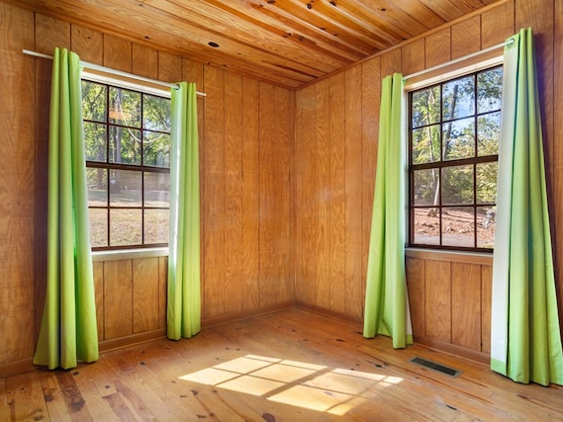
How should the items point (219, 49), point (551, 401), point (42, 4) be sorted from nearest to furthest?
point (551, 401) < point (42, 4) < point (219, 49)

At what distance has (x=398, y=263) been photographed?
2.85m

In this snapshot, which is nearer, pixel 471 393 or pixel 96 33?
pixel 471 393

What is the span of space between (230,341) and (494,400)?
2.03m

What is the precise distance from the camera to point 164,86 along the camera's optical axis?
3116mm

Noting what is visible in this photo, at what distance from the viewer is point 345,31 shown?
2825 millimetres

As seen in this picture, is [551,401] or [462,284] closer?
[551,401]

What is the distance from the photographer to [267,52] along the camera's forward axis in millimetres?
3216

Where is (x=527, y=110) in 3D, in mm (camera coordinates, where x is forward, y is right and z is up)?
(2192, 1615, 662)

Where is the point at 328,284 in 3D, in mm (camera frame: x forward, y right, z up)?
(3730, 520, -798)

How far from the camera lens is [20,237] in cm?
253

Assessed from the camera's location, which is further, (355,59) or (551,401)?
(355,59)

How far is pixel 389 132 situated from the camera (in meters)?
2.96

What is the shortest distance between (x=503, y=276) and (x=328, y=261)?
1754 mm

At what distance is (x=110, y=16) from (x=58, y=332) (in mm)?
2354

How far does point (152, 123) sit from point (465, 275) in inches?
117

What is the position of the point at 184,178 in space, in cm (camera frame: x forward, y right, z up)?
(311, -86, 29)

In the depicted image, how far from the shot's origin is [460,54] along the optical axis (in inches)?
104

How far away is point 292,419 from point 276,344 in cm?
108

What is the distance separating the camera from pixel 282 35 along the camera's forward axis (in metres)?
2.90

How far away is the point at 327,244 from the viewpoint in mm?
3749

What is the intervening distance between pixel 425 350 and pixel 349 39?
8.86ft

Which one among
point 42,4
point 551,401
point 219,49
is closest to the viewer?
point 551,401
